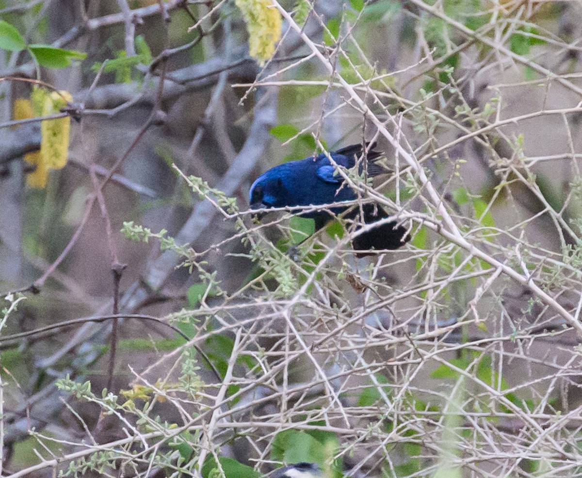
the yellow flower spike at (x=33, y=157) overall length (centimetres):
8.2
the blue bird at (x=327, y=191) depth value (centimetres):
83.6
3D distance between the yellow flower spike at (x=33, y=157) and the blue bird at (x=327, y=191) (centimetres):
27.7
